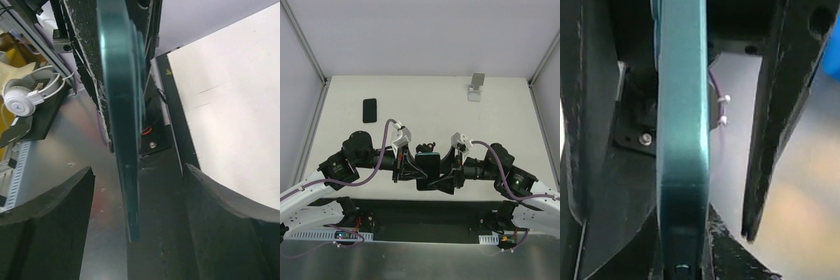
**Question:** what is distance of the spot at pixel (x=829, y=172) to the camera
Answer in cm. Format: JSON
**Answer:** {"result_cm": 65.4}

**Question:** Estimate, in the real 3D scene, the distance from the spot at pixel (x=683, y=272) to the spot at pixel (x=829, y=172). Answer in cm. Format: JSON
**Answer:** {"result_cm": 58.6}

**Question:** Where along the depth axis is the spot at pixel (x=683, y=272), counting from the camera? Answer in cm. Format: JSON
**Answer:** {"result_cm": 9.9}

